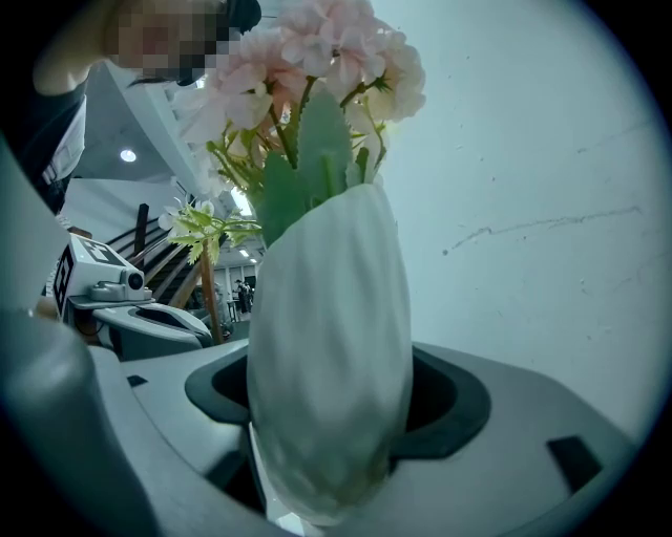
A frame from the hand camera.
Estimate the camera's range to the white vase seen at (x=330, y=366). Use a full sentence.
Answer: The white vase seen at (x=330, y=366) lies at roughly 0.061 meters from the camera.
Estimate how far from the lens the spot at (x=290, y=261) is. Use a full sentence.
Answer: In this image, the depth of the spot at (x=290, y=261) is roughly 0.072 meters.
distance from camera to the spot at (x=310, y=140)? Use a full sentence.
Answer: In this image, the depth of the spot at (x=310, y=140) is roughly 0.082 meters.
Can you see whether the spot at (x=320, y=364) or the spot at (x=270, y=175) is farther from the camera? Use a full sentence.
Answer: Ranking the spot at (x=320, y=364) and the spot at (x=270, y=175) by depth, the farther comes out as the spot at (x=270, y=175).
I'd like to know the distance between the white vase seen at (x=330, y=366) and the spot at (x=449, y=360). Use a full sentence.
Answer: The distance from the white vase seen at (x=330, y=366) to the spot at (x=449, y=360) is 0.060 meters.
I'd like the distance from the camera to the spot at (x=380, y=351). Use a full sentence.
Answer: The distance between the lens and the spot at (x=380, y=351) is 0.065 meters.
